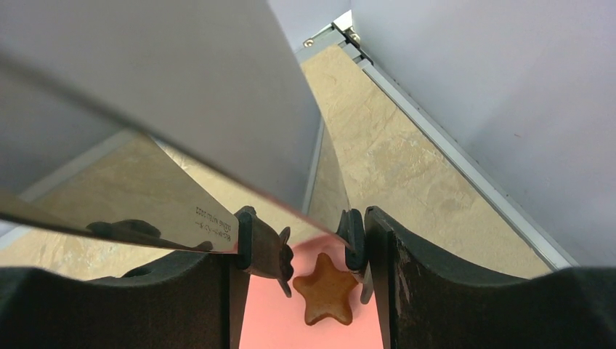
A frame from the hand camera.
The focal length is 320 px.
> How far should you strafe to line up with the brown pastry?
Just about 11 millimeters right.
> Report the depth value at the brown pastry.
Roughly 226 millimeters from the viewpoint.
